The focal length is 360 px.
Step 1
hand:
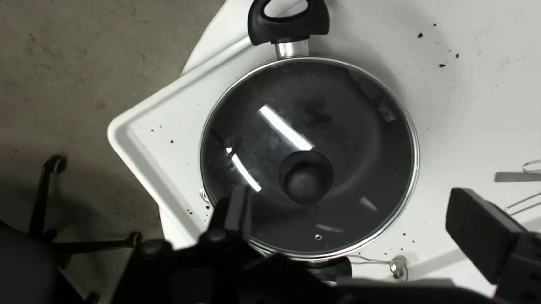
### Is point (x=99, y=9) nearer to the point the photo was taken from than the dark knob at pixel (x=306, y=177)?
Nope

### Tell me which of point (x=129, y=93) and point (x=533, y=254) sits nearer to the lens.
Point (x=533, y=254)

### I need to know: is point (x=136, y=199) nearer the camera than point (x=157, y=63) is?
Nope

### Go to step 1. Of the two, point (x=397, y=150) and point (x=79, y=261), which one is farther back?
Point (x=79, y=261)

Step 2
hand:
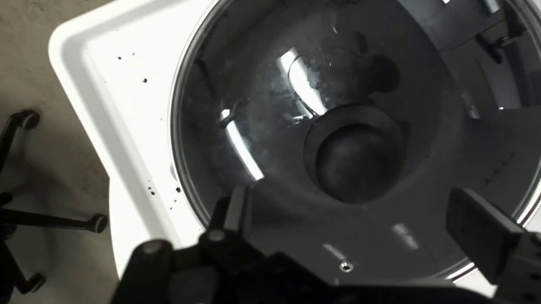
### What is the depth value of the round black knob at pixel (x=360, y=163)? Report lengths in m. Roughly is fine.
0.2 meters

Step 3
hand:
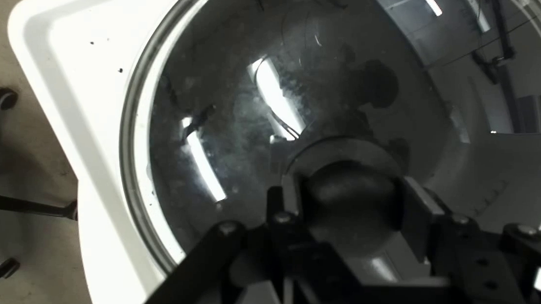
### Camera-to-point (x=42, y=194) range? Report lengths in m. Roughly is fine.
1.4 meters

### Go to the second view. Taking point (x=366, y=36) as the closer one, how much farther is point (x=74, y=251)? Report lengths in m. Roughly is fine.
1.2 meters

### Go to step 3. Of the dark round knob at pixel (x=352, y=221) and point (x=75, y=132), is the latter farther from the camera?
Yep

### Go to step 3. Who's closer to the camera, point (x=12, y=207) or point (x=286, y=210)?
Point (x=286, y=210)

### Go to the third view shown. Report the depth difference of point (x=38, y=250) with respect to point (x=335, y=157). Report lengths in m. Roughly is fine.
1.3 meters

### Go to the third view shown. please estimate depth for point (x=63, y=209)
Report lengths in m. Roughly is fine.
1.3 meters

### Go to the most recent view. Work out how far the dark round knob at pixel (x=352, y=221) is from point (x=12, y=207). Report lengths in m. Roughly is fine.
1.4 meters

